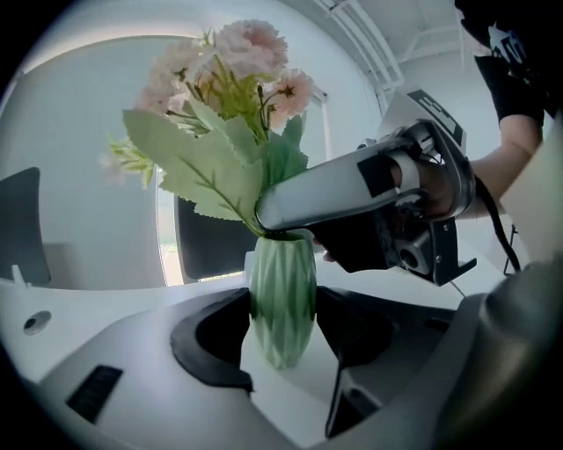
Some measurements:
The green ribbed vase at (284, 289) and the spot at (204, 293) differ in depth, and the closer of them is the green ribbed vase at (284, 289).
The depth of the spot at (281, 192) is 6.9cm.
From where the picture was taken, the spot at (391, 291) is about 19.1cm away.
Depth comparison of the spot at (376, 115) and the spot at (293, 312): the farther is the spot at (376, 115).
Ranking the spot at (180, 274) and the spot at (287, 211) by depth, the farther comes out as the spot at (180, 274).
